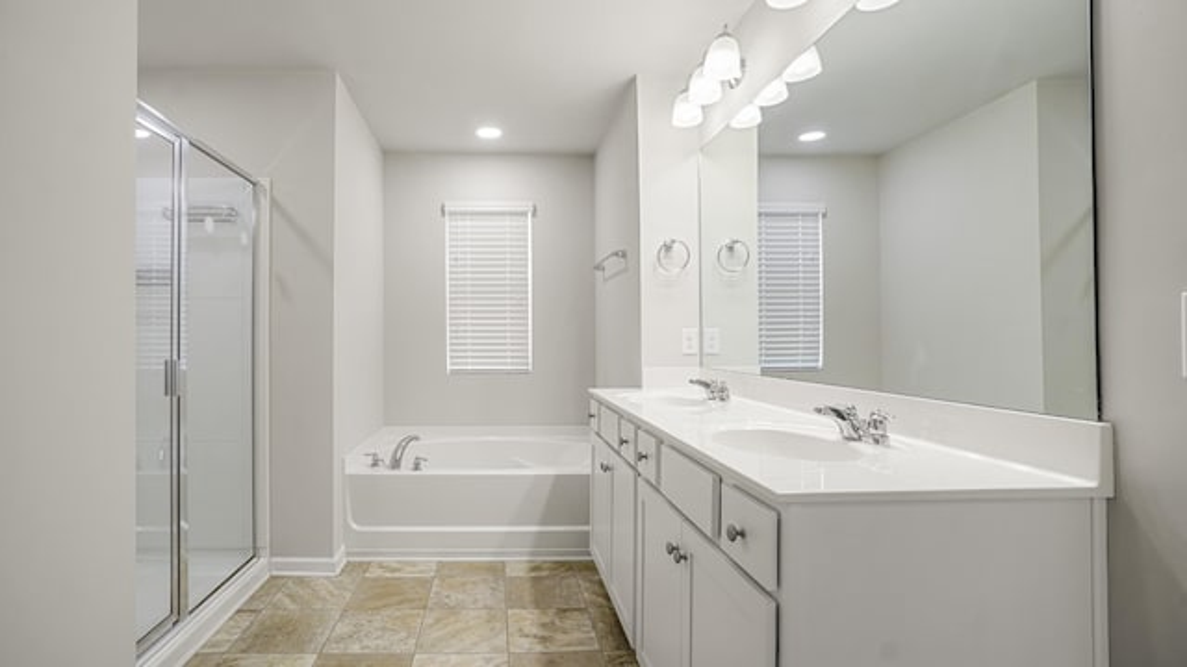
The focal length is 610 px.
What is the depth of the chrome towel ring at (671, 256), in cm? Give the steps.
Endpoints: (673, 238), (673, 275)
Actual span: about 18.1 cm
Apparent span = 275 - 238 = 37 px
Depth = focal length * actual span / apparent span = 610 * 18.1 / 37 = 298.4 cm
